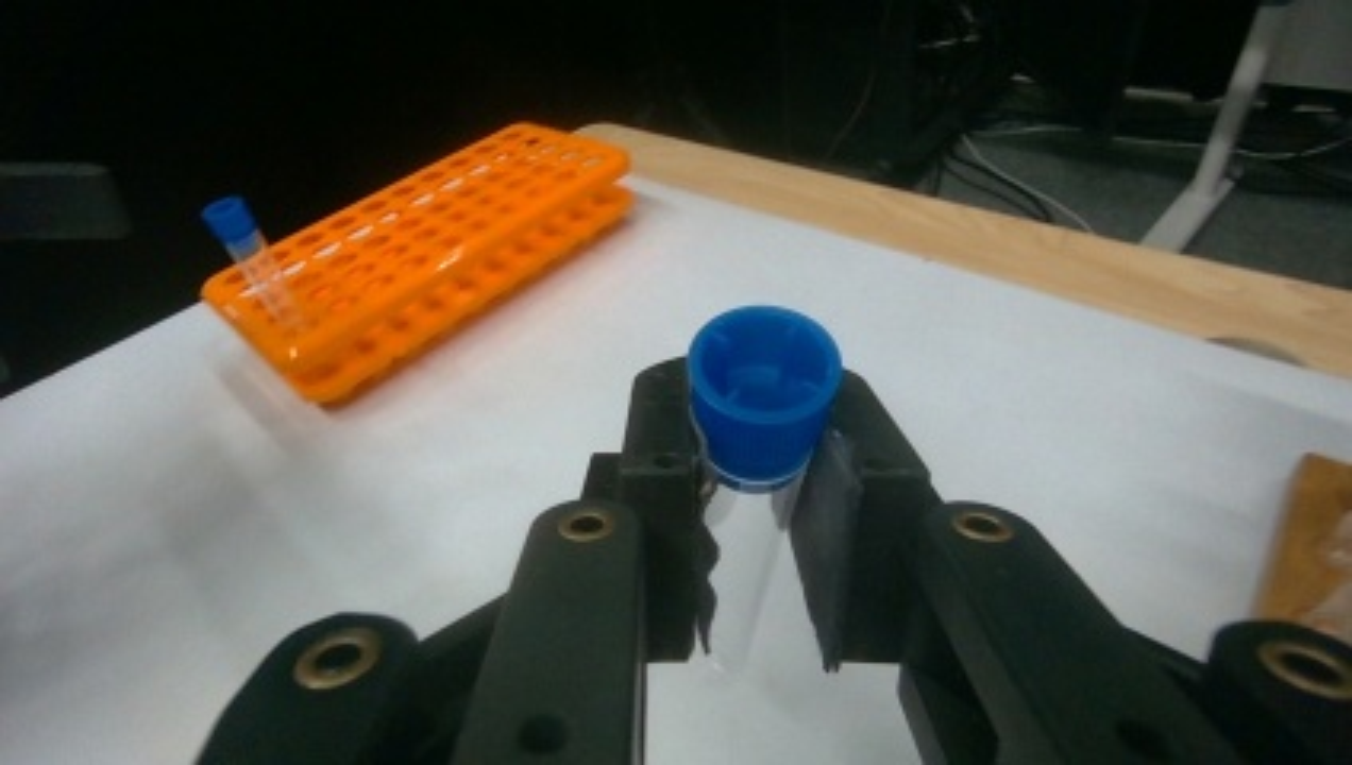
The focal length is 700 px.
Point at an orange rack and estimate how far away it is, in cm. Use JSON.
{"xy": [428, 250], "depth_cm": 38.8}
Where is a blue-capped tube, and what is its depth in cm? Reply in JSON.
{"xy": [760, 463], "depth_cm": 8.6}
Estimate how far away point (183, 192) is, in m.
0.848
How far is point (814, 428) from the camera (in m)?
0.084
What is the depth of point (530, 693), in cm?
4.9
